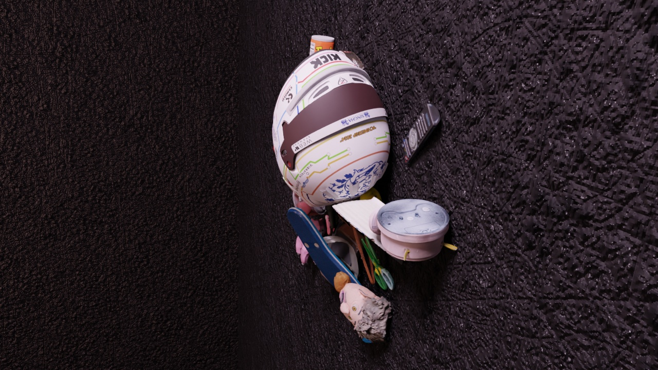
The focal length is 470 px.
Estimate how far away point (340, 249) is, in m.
1.161
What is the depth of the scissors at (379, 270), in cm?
99.2
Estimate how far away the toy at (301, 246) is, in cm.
143.1
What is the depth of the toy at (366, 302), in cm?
102.5
